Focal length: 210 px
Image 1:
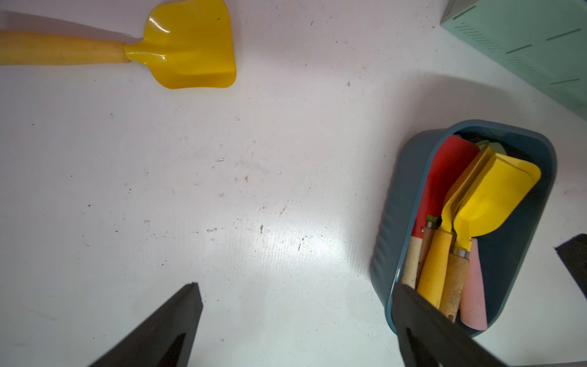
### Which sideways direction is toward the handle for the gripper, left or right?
Left.

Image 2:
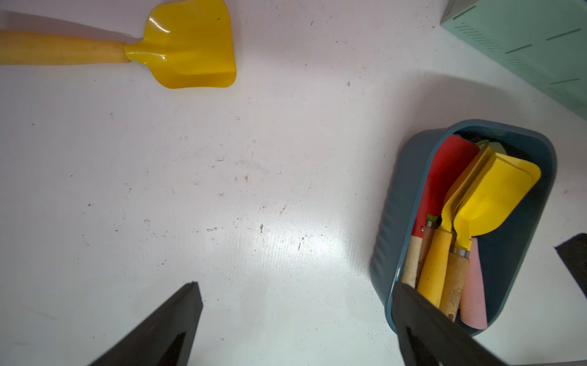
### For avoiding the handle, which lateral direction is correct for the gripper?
Right.

